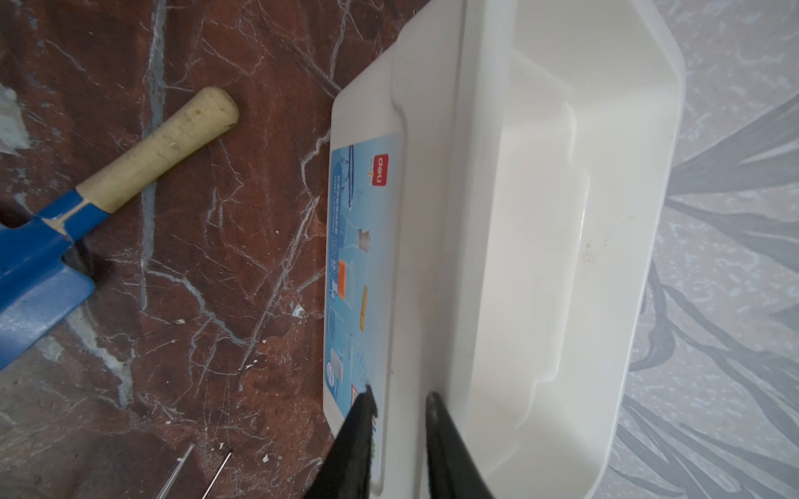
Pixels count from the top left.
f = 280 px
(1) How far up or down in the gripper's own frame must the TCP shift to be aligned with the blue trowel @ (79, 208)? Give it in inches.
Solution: 1.6 in up
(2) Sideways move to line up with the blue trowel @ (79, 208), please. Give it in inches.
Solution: 6.2 in to the left
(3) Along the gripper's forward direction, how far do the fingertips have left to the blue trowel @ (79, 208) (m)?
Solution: ~0.074 m
